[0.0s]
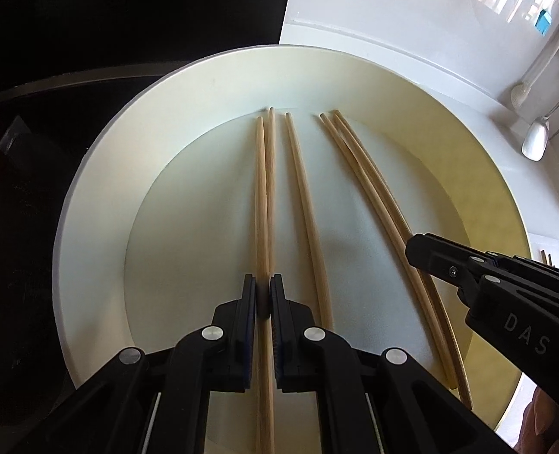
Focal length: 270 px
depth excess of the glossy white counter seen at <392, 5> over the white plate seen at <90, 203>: 12.6 cm
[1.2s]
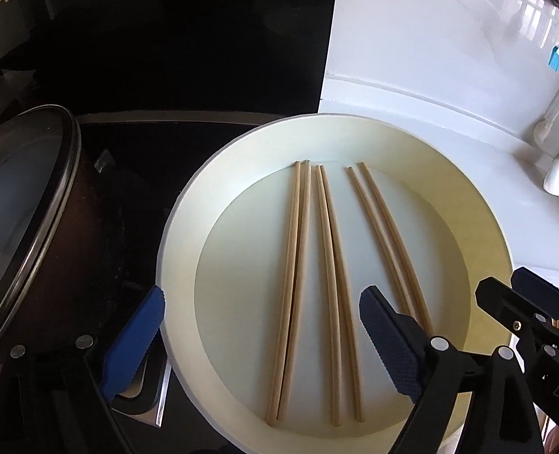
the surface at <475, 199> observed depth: 20.3 cm
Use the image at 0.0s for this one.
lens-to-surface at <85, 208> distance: 9.6 cm
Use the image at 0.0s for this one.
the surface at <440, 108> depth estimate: 16.8 cm
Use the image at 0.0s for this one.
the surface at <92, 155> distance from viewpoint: 9.5 cm
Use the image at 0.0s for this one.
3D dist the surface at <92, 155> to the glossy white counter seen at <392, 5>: 36.5 cm
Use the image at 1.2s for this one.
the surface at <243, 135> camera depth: 20.8 cm
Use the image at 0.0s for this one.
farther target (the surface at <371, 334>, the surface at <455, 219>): the surface at <455, 219>
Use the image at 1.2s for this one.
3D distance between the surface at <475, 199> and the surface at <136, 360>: 28.1 cm
